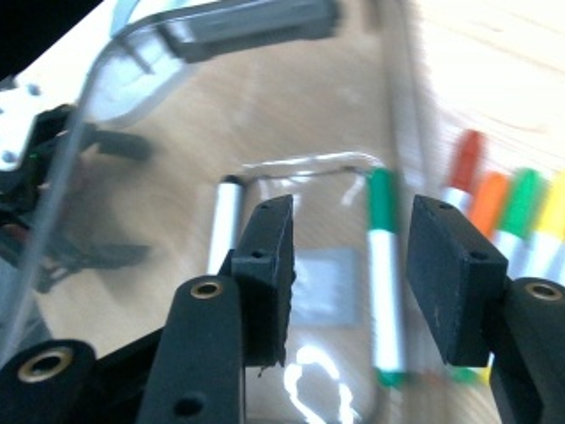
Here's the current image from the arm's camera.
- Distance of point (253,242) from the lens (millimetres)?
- Around 79 millimetres
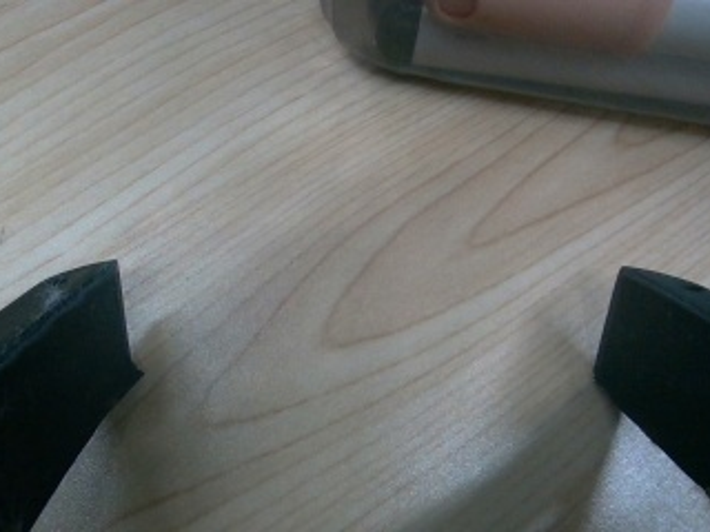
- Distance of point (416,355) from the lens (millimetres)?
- Around 101 millimetres
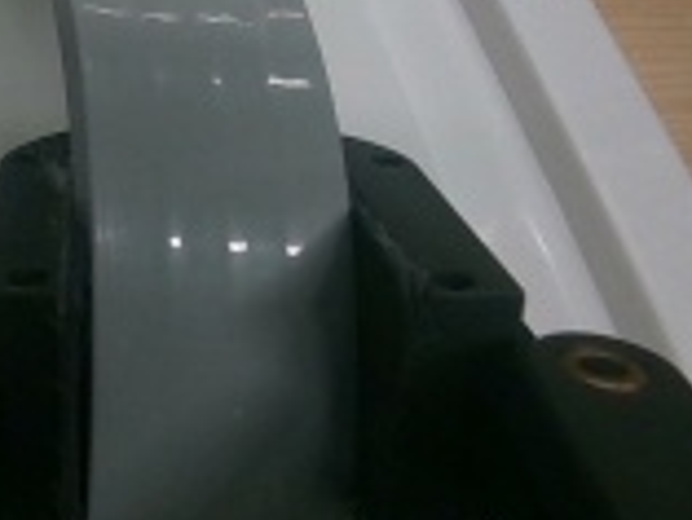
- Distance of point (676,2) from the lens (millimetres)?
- Around 180 millimetres
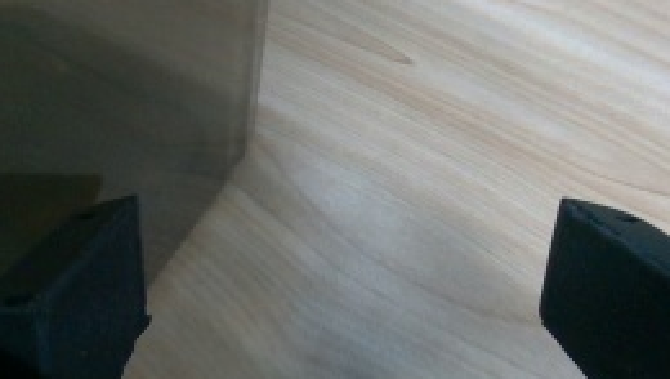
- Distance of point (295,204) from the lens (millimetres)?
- Around 162 millimetres
